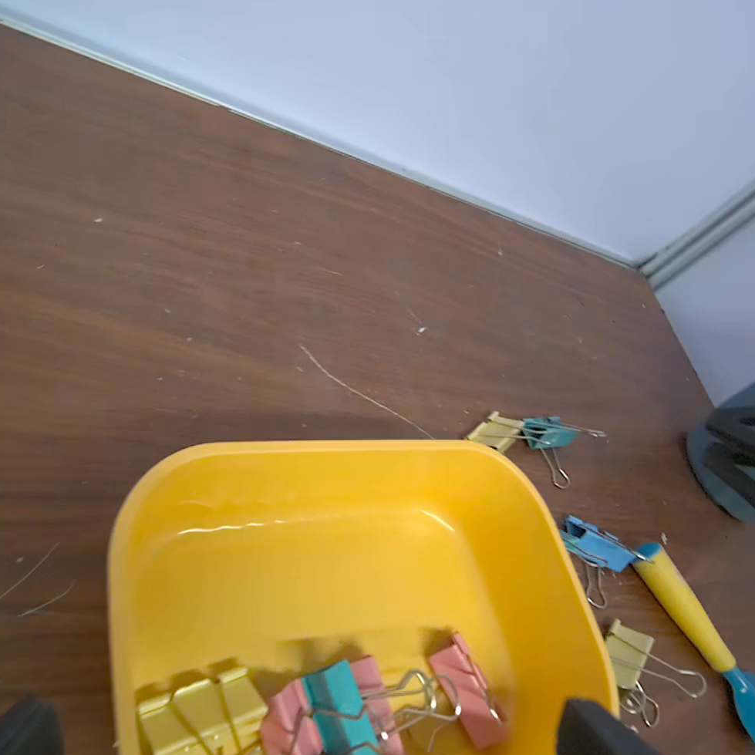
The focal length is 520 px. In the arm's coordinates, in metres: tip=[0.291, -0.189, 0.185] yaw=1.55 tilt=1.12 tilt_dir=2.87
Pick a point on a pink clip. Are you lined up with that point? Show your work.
Pink clip: at (452, 662)
Where the gripper would land if it went straight down: (123, 751)
Error right in the picture ≈ 0.170 m
Error up in the picture ≈ 0.042 m
Picture right, in the arm's axes = (cos(yaw), sin(yaw)) = (cos(1.55), sin(1.55)) = (0.021, 1.000)
Picture up, in the arm's axes = (-sin(yaw), cos(yaw)) = (-1.000, 0.021)
Move = error right × picture right + error up × picture up = 0.170 × (0.021, 1.000) + 0.042 × (-1.000, 0.021) = (-0.038, 0.171) m
Goal = tip + move = (0.291, -0.189) + (-0.038, 0.171) = (0.253, -0.018) m
Distance to move = √((-0.038)² + 0.171²) = 0.175 m
Lined up (within 0.02 m)? 0.175 ≥ 0.02, so no
